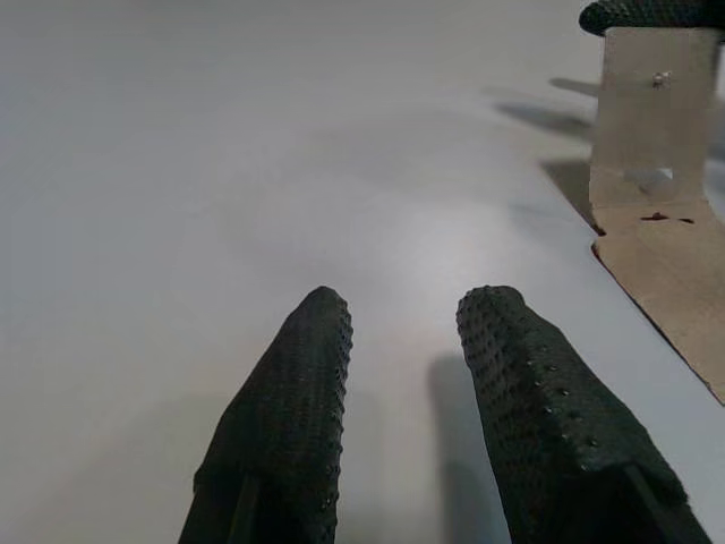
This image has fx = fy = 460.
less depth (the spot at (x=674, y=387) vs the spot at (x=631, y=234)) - the spot at (x=674, y=387)
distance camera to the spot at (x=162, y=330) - 152 millimetres
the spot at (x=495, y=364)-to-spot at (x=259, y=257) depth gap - 98 millimetres
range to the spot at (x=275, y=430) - 60 millimetres
